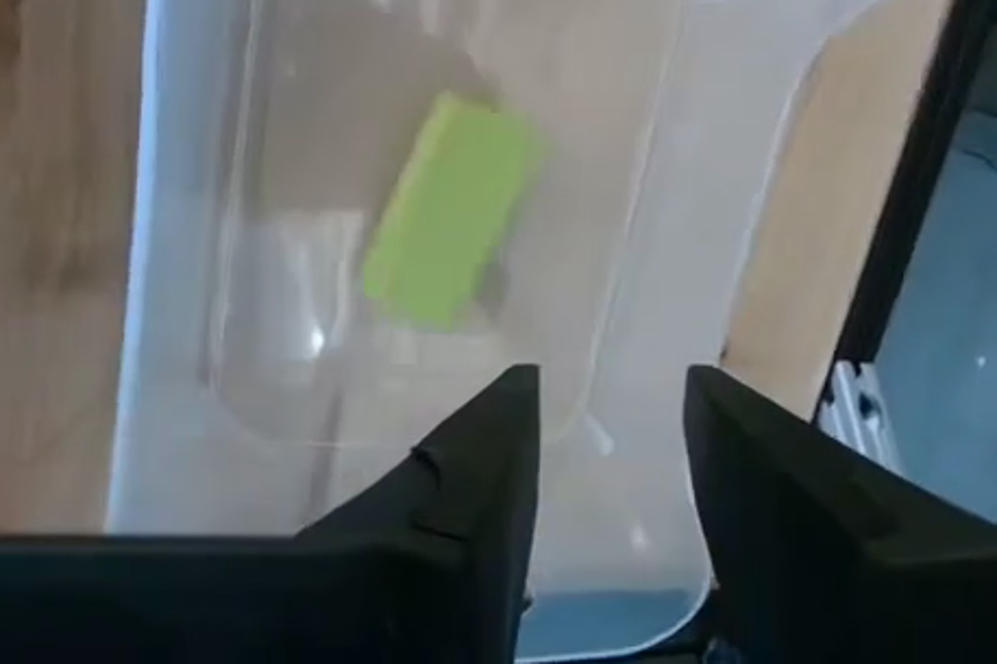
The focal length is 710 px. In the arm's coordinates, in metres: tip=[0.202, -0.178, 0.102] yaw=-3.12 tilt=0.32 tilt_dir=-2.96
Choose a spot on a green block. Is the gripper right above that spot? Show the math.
Green block: pixel (449, 207)
Where the gripper would land: (476, 236)
Error right in the image ≈ -0.008 m
Error up in the image ≈ 0.009 m
Image right, in the arm's axes = (cos(yaw), sin(yaw)) = (cos(-3.12), sin(-3.12)) = (-1.000, -0.022)
Image up, in the arm's axes = (-sin(yaw), cos(yaw)) = (0.022, -1.000)
Move = error right × image right + error up × image up = -0.008 × (-1.000, -0.022) + 0.009 × (0.022, -1.000) = (0.008, -0.009) m
Target = tip + move = (0.202, -0.178) + (0.008, -0.009) = (0.210, -0.187) m
Length of the move = √(0.008² + (-0.009)²) = 0.012 m
Lined up (within 0.02 m)? 0.012 < 0.02, so yes
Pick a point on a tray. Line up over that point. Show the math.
Tray: pixel (188, 207)
Where the gripper would land: (476, 236)
Error right in the image ≈ -0.078 m
Error up in the image ≈ 0.014 m
Image right, in the arm's axes = (cos(yaw), sin(yaw)) = (cos(-3.12), sin(-3.12)) = (-1.000, -0.022)
Image up, in the arm's axes = (-sin(yaw), cos(yaw)) = (0.022, -1.000)
Move = error right × image right + error up × image up = -0.078 × (-1.000, -0.022) + 0.014 × (0.022, -1.000) = (0.078, -0.012) m
Target = tip + move = (0.202, -0.178) + (0.078, -0.012) = (0.280, -0.190) m
Length of the move = √(0.078² + (-0.012)²) = 0.079 m
Lined up already (within 0.02 m)? 0.079 ≥ 0.02, so no
